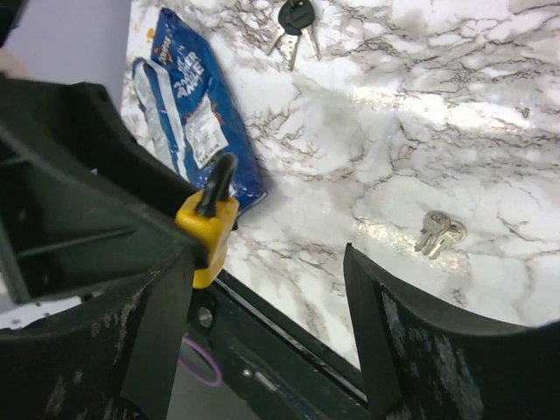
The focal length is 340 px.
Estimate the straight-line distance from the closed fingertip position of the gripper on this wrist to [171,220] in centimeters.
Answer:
4.8

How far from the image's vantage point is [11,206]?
0.142 m

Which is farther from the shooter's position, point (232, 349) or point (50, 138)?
point (232, 349)

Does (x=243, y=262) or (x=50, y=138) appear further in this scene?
(x=243, y=262)

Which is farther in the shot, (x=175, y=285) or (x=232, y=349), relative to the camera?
(x=232, y=349)

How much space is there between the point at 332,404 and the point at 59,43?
2.178 ft

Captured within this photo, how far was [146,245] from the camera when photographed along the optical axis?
0.509 ft

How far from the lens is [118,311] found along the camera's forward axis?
8.3 cm

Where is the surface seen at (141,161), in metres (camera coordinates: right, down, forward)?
(-0.083, -0.030, 0.201)

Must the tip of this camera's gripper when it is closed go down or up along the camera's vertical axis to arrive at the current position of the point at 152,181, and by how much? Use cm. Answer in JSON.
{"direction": "up", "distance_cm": 3.8}

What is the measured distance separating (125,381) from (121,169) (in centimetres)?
14.9

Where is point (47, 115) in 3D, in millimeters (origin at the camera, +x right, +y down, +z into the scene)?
(-122, -50, 177)

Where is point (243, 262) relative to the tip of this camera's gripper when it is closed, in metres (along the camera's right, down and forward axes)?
(-0.045, 0.048, 0.304)

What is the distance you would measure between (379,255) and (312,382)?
0.591 feet

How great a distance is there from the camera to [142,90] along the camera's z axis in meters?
0.520

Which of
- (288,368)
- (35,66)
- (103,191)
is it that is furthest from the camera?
(35,66)

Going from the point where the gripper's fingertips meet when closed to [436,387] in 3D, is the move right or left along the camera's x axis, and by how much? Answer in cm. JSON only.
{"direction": "right", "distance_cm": 3.4}

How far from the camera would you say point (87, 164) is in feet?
0.667

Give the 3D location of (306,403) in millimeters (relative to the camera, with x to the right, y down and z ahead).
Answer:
(29, 227, 403)

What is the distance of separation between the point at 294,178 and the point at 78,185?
26.5 cm

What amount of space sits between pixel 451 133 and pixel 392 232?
0.325ft

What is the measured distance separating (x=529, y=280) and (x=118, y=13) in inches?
27.57

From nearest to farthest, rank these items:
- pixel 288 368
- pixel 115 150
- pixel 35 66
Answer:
pixel 115 150
pixel 288 368
pixel 35 66

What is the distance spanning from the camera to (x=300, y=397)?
1.340 ft

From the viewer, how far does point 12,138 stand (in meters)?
0.135

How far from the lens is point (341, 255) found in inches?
14.04

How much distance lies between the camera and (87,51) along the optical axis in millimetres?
581
